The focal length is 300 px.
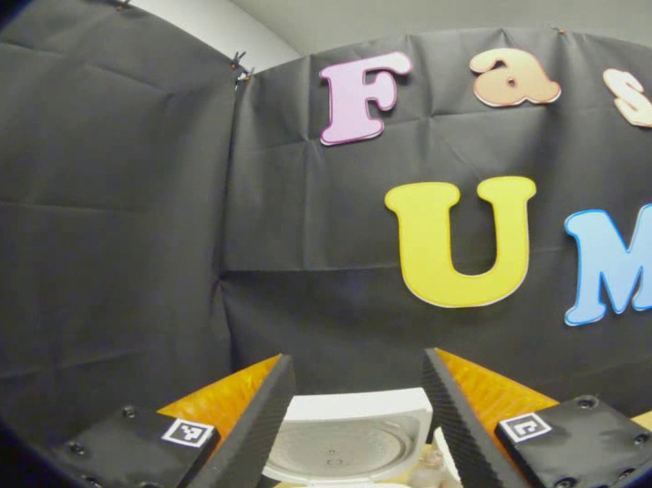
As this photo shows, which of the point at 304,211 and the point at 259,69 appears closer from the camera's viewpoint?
the point at 304,211

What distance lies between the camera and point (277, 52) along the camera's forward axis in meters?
2.232

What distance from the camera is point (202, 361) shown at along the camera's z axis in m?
0.766

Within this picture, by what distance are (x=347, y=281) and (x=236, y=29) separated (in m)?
2.570

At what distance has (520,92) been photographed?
0.576 m

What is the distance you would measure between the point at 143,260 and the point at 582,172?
117.1 centimetres

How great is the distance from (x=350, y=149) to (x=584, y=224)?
683 mm

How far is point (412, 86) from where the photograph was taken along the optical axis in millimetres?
750

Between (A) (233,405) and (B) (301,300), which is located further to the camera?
(B) (301,300)

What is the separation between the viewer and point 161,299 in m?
0.703

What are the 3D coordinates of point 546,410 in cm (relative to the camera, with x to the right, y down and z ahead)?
(7.6, 7.1, 6.5)

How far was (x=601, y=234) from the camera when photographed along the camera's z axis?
18.32 inches

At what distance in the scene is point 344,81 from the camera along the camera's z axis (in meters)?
0.837

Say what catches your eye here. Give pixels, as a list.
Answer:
- rice cooker (346, 480)

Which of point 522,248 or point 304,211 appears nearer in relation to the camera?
point 522,248

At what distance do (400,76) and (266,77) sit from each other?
56.2 cm

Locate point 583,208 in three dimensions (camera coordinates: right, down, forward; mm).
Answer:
(619, -86, 495)

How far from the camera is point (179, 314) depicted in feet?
2.426
